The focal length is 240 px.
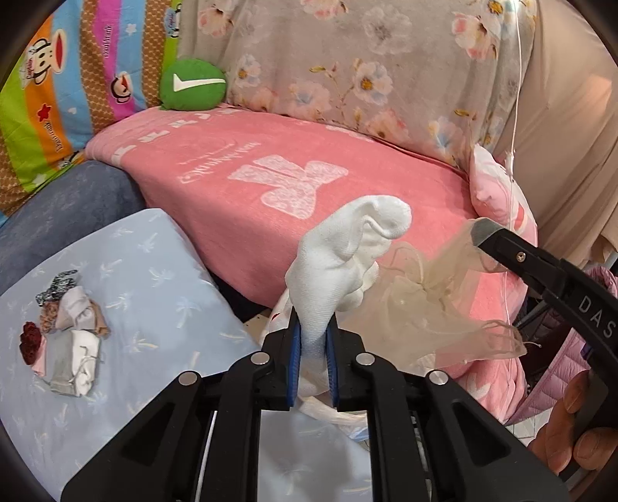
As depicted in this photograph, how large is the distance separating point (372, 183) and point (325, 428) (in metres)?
0.550

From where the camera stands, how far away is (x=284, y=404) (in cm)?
6.6

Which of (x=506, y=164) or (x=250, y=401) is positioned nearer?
(x=250, y=401)

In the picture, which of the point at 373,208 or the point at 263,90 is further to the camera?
the point at 263,90

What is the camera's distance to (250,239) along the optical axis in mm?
451

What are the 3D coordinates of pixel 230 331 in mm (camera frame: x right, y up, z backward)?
(-117, -109, -302)

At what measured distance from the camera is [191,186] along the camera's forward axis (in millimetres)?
458

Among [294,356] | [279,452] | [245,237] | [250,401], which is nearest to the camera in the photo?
[250,401]

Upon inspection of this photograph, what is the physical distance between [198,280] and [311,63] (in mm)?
902

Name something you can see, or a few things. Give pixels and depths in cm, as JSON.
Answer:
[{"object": "flat cushion", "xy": [146, 270], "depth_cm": 33.3}, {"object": "white sock", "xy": [343, 255], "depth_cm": 10.4}, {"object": "towel-covered sofa seat", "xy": [309, 162], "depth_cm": 61.1}]

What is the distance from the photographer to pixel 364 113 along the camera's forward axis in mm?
819

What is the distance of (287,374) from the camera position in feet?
0.241

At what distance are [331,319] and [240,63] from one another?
46.95 inches

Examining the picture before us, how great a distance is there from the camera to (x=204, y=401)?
0.205 feet

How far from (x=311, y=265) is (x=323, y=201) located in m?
0.402

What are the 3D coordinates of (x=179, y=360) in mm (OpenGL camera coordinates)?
(-177, -141, -251)

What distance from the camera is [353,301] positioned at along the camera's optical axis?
0.446 ft

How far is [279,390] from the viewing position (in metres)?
0.067
